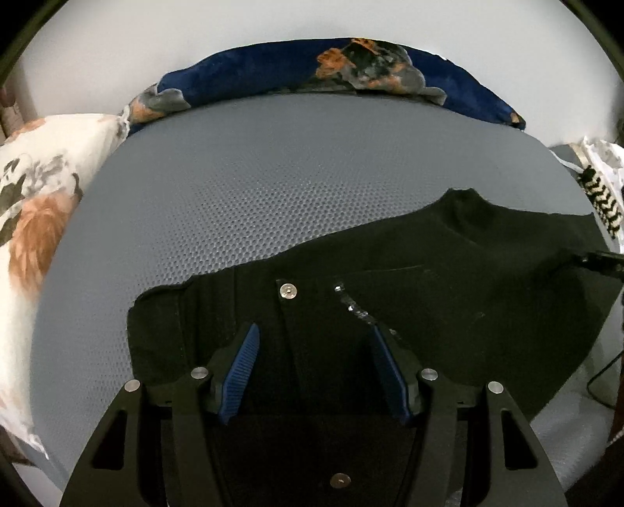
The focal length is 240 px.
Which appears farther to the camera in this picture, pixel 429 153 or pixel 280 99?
pixel 280 99

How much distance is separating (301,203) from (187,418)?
0.687 feet

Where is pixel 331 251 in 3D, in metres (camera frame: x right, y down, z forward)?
(0.013, -0.010, 0.170)

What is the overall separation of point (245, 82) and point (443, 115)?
38.9cm

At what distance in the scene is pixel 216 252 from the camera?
0.203 m

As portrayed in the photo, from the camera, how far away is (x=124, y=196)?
9.66 inches

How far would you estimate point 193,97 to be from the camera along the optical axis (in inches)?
12.84

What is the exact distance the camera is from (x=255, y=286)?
0.150m

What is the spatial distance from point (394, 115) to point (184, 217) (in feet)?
1.197

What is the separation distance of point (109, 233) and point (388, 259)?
0.309 metres

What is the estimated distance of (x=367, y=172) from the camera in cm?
25.7

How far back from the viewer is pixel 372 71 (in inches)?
13.29

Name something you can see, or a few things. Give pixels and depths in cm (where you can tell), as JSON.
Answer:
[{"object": "grey mesh mattress", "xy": [254, 187]}, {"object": "cable", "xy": [601, 371]}, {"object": "navy floral blanket", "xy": [351, 66], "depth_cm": 33.0}, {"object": "metal button", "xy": [288, 291], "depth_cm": 14.9}, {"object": "white floral pillow", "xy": [35, 203]}, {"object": "patterned cloth", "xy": [601, 187]}]

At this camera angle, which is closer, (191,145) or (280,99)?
(191,145)

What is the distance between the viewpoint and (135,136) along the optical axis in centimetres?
33.0

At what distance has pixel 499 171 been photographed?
28.7cm

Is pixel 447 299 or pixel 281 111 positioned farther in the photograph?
pixel 281 111

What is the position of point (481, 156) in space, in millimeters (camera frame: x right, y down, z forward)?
(281, -183, 301)
